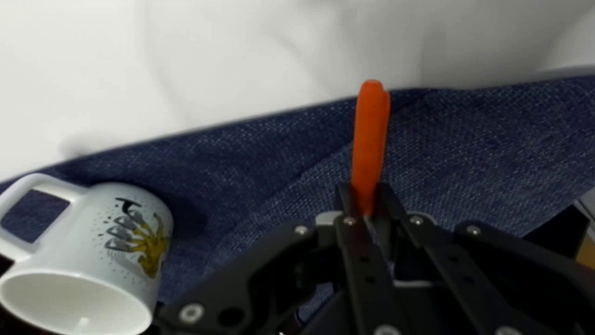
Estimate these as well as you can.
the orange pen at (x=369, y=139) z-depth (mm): 151
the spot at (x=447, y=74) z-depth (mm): 208
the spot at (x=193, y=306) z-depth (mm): 85
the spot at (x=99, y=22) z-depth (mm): 188
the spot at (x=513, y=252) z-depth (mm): 107
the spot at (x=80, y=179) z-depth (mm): 248
